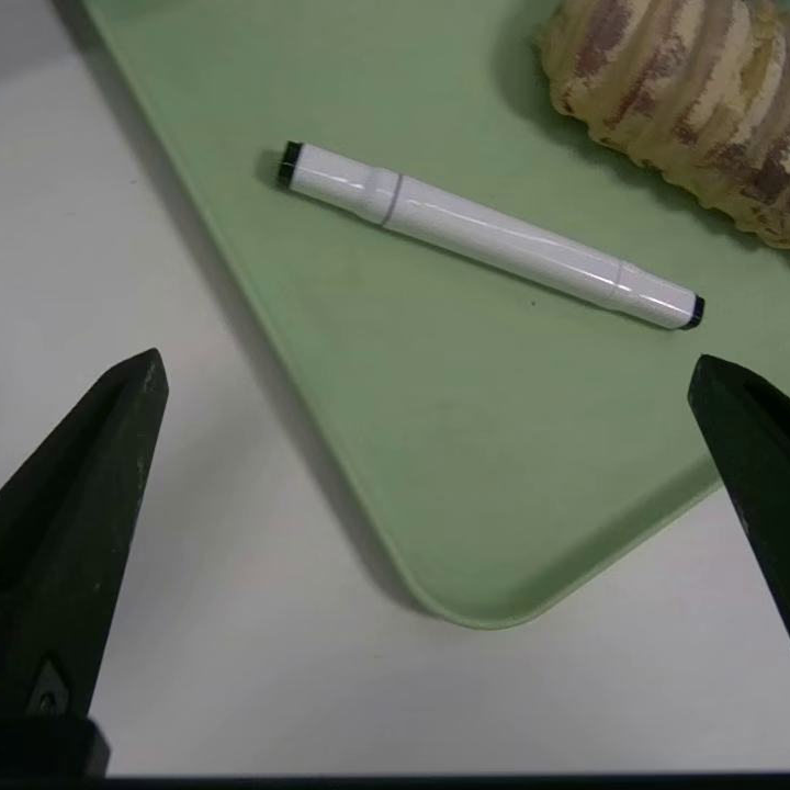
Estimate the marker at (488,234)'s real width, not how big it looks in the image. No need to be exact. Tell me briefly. 2 centimetres or so.
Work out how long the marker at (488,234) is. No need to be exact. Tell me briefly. 15 centimetres.
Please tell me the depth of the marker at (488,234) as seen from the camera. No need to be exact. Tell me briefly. Looks like 23 centimetres.
